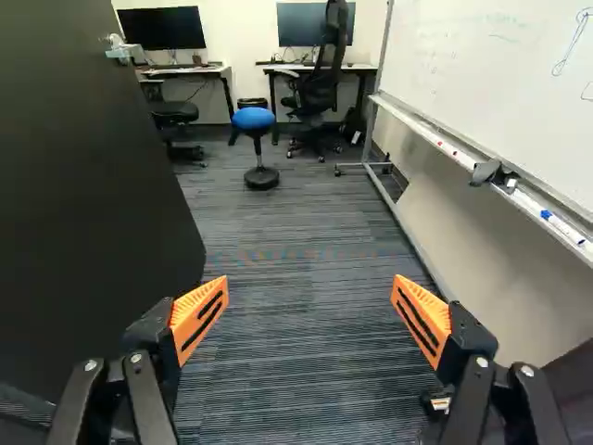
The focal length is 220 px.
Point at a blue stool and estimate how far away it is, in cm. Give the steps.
Location: (254, 120)
Opposite edges: (252, 108), (258, 188)
Apparent size = √((258 - 252)² + (188 - 108)²) = 80 px
Real size ≈ 60.2 cm
Depth = focal length × real size / apparent size = 220 × 60.2 / 80 = 165.6 cm
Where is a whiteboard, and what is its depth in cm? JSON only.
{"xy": [497, 69], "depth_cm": 70.8}
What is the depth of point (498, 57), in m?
0.701
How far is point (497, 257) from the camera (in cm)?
90.5
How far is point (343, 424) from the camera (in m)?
0.781
